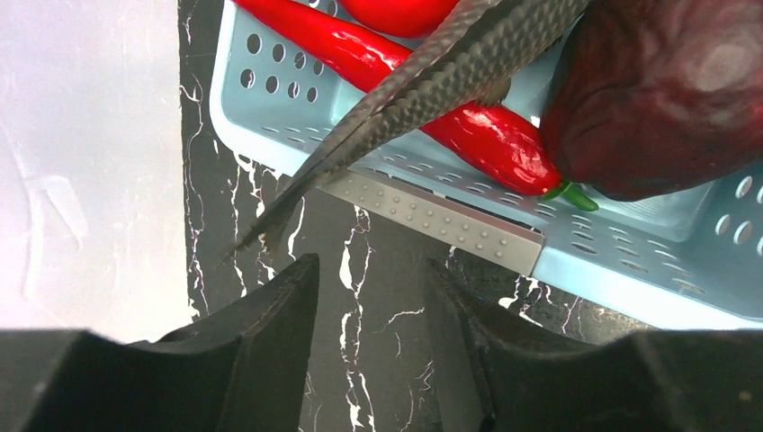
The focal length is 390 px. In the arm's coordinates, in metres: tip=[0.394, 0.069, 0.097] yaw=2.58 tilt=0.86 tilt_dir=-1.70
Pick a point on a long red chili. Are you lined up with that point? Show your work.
Long red chili: at (486, 134)
Spot straight below the gripper: (430, 236)
Gap right in the picture ≈ 0.036 m
Gap up in the picture ≈ 0.051 m
Picture right, in the arm's axes = (cos(yaw), sin(yaw)) = (cos(2.58), sin(2.58)) = (-0.846, 0.533)
Picture up, in the arm's axes = (-sin(yaw), cos(yaw)) = (-0.533, -0.846)
Move = gap right × picture right + gap up × picture up = 0.036 × (-0.846, 0.533) + 0.051 × (-0.533, -0.846) = (-0.058, -0.024) m
Target = tip + move = (0.394, 0.069) + (-0.058, -0.024) = (0.336, 0.045) m
Distance to move = √((-0.058)² + (-0.024)²) = 0.063 m
Lined up (within 0.02 m)? 0.063 ≥ 0.02, so no
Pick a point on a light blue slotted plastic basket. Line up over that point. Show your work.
Light blue slotted plastic basket: at (658, 256)
Spot straight below the gripper: (430, 236)
Gap right in the picture ≈ 0.099 m
Gap up in the picture ≈ 0.007 m, after correcting for the viewing angle (in raw pixels, the point is below the landing spot)
Picture right, in the arm's axes = (cos(yaw), sin(yaw)) = (cos(2.58), sin(2.58)) = (-0.846, 0.533)
Picture up, in the arm's axes = (-sin(yaw), cos(yaw)) = (-0.533, -0.846)
Move = gap right × picture right + gap up × picture up = 0.099 × (-0.846, 0.533) + 0.007 × (-0.533, -0.846) = (-0.087, 0.047) m
Target = tip + move = (0.394, 0.069) + (-0.087, 0.047) = (0.307, 0.116) m
Distance to move = √((-0.087)² + 0.047²) = 0.099 m
Lined up to begin with (within 0.02 m)? 0.099 ≥ 0.02, so no
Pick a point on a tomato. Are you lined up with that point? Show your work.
Tomato: at (406, 18)
Spot straight below the gripper: (430, 236)
Gap right in the picture ≈ 0.005 m, after correcting for the viewing angle (in raw pixels, the point is left of the landing spot)
Gap up in the picture ≈ 0.098 m
Picture right, in the arm's axes = (cos(yaw), sin(yaw)) = (cos(2.58), sin(2.58)) = (-0.846, 0.533)
Picture up, in the arm's axes = (-sin(yaw), cos(yaw)) = (-0.533, -0.846)
Move = gap right × picture right + gap up × picture up = 0.005 × (-0.846, 0.533) + 0.098 × (-0.533, -0.846) = (-0.056, -0.080) m
Target = tip + move = (0.394, 0.069) + (-0.056, -0.080) = (0.338, -0.011) m
Distance to move = √((-0.056)² + (-0.080)²) = 0.098 m
Lined up (within 0.02 m)? 0.098 ≥ 0.02, so no
